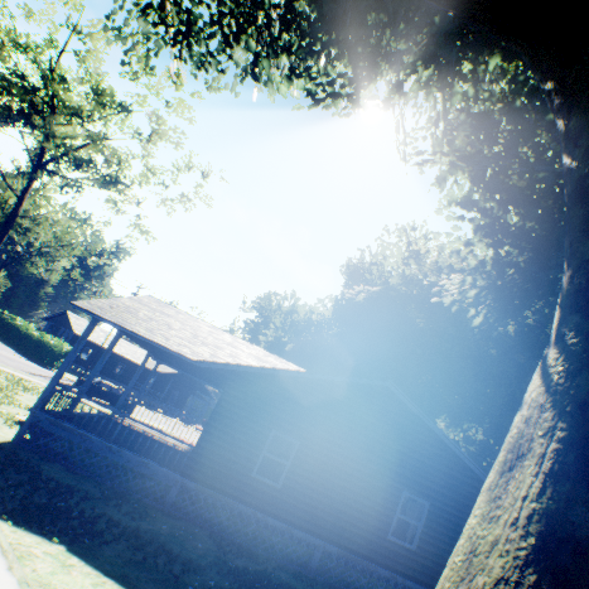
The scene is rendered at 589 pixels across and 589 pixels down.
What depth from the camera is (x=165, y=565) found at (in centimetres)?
877

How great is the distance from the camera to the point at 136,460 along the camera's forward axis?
12.9 m

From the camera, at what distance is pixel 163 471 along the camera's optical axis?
12.8 meters

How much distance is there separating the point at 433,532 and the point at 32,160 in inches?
1229

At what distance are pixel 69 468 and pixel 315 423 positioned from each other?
7734mm

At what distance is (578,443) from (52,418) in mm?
14063

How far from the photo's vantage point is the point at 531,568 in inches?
170

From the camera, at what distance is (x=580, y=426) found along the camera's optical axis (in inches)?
195

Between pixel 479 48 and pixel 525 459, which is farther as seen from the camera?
pixel 479 48

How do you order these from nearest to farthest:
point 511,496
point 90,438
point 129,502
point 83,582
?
point 511,496 → point 83,582 → point 129,502 → point 90,438

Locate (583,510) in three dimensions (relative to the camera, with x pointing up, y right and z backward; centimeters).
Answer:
(-259, 346, -442)

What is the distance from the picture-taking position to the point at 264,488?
42.7 feet

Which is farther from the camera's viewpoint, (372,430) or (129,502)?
(372,430)

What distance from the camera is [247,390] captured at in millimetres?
13946

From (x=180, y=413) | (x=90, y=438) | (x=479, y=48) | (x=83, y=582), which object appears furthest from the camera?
(x=180, y=413)

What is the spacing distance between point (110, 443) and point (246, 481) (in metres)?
4.46

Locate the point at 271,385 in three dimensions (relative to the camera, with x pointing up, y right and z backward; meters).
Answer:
(-3.23, -0.73, -14.07)

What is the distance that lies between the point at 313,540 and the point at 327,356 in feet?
55.0

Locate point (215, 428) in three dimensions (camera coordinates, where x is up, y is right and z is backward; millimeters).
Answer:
(-4493, -2570, -13470)

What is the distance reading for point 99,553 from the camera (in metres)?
8.10

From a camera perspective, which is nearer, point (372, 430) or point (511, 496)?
point (511, 496)

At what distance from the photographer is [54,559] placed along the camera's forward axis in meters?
7.20

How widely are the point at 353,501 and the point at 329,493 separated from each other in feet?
2.83
